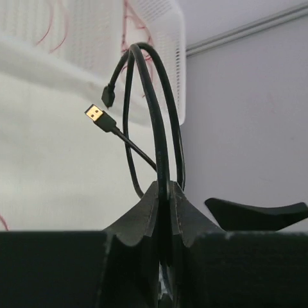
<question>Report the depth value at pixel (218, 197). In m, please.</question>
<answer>Its depth is about 0.803 m.</answer>
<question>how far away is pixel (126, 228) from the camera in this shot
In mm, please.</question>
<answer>Close to 80 mm.</answer>
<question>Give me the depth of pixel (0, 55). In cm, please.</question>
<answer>Estimated at 39.0 cm.</answer>
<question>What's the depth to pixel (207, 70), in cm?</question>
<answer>I'd say 88.6 cm.</answer>
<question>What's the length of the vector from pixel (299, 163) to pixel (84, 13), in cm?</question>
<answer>Just about 65.3 cm.</answer>
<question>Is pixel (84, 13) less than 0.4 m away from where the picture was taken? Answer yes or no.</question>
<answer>no</answer>
